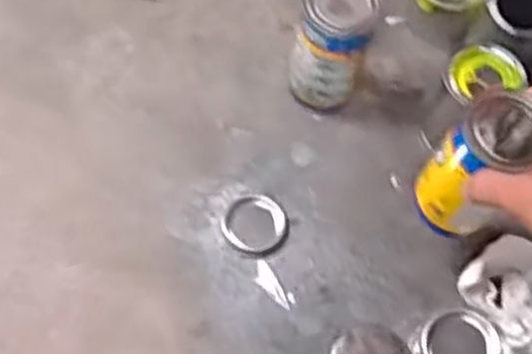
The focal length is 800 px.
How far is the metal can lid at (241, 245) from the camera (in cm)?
76.3
